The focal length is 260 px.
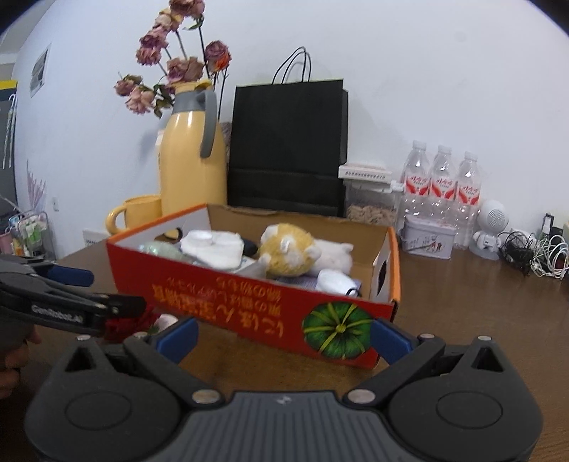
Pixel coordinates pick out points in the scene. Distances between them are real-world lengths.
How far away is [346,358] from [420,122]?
55.5 centimetres

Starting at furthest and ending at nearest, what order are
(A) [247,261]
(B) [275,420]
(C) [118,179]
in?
(C) [118,179] > (A) [247,261] > (B) [275,420]

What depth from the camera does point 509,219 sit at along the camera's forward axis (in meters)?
0.481

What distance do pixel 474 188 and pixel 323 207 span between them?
349 millimetres

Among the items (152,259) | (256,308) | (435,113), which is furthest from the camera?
(435,113)

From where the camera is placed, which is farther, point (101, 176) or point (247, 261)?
point (101, 176)

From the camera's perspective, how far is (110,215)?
0.453 m

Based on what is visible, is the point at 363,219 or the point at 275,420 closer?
the point at 275,420

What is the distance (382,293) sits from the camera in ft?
0.782

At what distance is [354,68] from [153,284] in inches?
24.30

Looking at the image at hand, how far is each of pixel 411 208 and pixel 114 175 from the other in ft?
3.423

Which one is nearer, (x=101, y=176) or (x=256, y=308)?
(x=256, y=308)

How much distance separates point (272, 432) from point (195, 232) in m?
0.317

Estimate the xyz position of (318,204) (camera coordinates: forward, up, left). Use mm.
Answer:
(532, 106, -68)

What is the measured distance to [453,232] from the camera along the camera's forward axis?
43.9cm

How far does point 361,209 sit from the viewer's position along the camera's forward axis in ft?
1.619

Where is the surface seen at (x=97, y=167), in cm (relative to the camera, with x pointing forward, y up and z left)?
(89.1, 38.4, 81.3)

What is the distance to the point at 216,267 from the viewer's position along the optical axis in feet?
0.887

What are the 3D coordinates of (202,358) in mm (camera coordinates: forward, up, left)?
(212, -91, 73)

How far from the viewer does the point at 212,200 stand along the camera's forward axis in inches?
19.21

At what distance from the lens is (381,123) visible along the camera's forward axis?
53.1cm

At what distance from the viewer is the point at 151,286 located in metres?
0.263

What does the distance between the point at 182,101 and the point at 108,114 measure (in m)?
0.690
